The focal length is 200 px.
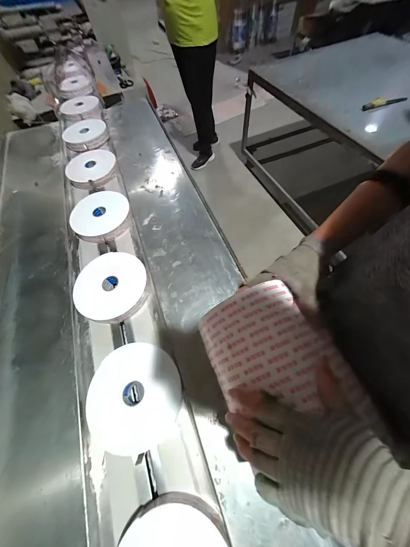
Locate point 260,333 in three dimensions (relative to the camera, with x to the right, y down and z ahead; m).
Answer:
(0.071, 0.076, 0.255)

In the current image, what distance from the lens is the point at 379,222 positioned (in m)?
0.278

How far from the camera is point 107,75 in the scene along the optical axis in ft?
3.817

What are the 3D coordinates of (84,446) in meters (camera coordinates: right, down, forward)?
(-0.220, 0.315, 0.362)

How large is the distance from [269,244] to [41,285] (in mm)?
1454

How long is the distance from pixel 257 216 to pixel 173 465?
1498 mm

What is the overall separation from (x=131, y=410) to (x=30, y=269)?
0.448 metres

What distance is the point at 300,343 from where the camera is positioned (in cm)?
24.4

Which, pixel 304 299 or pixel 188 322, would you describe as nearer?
pixel 304 299

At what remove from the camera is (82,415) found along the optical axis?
1.275ft

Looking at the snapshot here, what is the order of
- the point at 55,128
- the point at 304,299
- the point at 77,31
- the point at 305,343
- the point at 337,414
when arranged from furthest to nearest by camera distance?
the point at 77,31, the point at 55,128, the point at 304,299, the point at 305,343, the point at 337,414

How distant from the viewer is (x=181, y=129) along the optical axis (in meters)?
2.122

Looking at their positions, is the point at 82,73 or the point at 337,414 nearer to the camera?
the point at 337,414

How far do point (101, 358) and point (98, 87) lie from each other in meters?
1.269

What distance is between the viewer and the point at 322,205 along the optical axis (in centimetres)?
135.4

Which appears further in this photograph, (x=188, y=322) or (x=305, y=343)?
(x=188, y=322)

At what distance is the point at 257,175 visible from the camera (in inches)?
72.45

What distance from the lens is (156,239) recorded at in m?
0.551

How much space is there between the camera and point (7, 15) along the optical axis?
107.1cm

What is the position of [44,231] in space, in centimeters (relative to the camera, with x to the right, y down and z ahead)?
(-45.6, -11.9, 56.6)

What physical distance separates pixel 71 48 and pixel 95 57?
0.148 meters

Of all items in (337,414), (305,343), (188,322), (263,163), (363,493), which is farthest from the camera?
(263,163)

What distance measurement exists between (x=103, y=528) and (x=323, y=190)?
1823 mm
